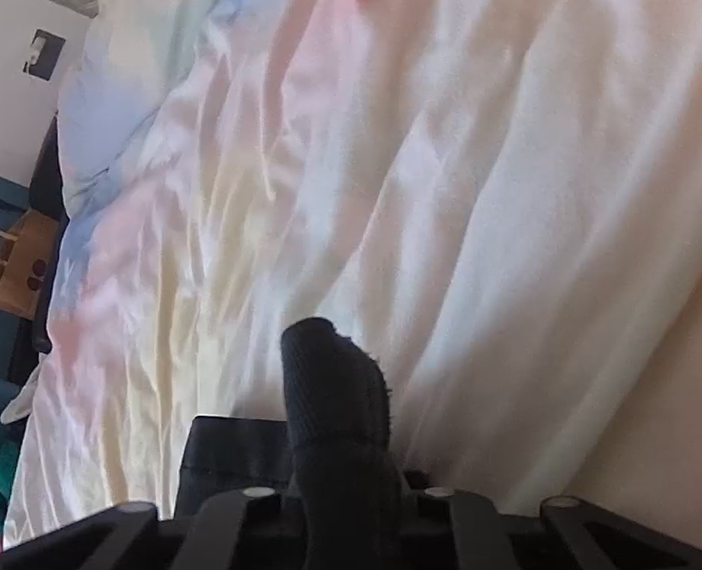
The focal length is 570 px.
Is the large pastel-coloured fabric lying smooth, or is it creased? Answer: The fabric is creased, with many soft folds running across it.
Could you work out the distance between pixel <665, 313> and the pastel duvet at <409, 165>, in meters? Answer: Roughly 0.118m.
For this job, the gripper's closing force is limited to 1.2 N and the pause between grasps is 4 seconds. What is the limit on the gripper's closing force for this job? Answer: The gripper's closing force is limited to 1.2 N.
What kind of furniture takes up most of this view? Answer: A bed
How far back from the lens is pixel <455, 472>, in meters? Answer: The camera is 0.147m from pixel <455, 472>.
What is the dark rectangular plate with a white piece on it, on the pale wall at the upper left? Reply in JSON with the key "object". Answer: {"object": "wall socket"}
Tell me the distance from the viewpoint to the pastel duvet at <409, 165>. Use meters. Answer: It's roughly 0.205m from the lens.
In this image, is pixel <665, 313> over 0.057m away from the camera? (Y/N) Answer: Y
